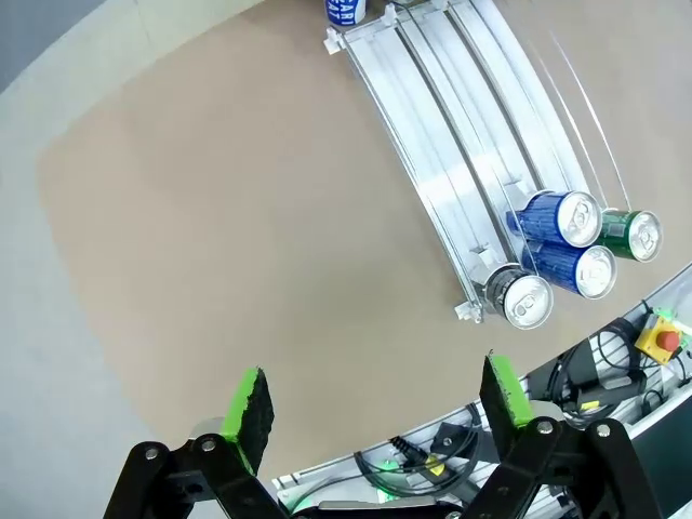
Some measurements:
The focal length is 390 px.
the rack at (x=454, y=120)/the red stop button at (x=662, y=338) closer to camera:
The rack.
